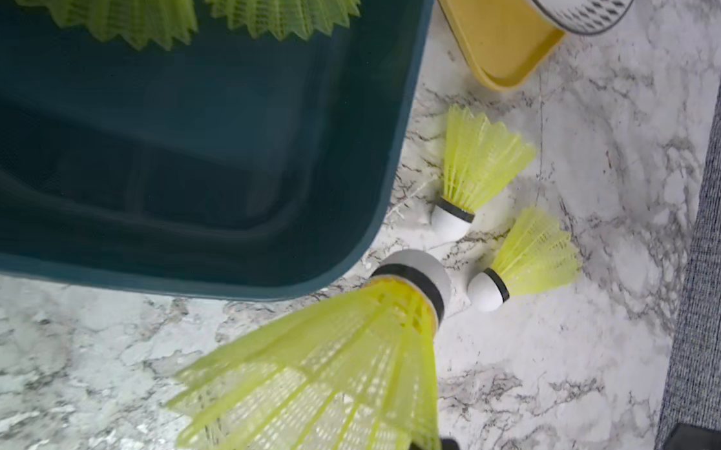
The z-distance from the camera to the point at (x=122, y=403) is 213 millimetres.
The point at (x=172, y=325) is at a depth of 220 millimetres.
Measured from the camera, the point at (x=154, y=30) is 186 millimetres away.
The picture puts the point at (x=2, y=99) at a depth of 181 millimetres.
